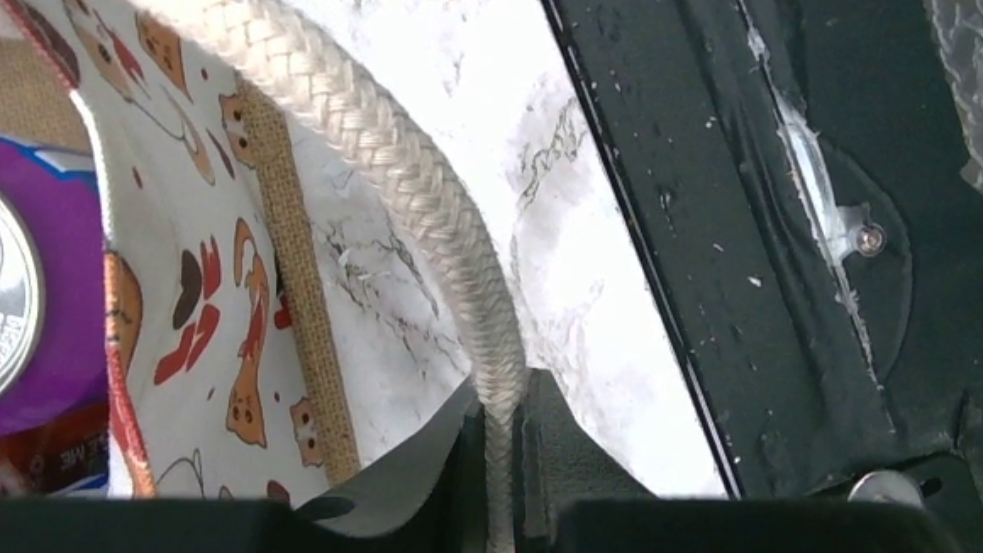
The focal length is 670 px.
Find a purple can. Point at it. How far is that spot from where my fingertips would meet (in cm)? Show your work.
Where the fingertips would meet: at (507, 385), depth ≈ 14.9 cm
Purple can: at (46, 204), depth ≈ 13.2 cm
Ahead = object depth − fingertip depth = 13.2 − 14.9 = -1.7 cm
Right of the fingertips ≈ -9.2 cm
Down from the fingertips ≈ -3.8 cm
Distance = √(ahead² + right² + down²) = √((-1.7)² + (-9.2)² + (-3.8)²) = 10.1 cm
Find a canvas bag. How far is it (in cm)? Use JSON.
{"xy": [178, 9], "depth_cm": 6.9}
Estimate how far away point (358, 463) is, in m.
0.247
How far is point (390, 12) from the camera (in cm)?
23.3
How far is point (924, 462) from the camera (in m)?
0.250
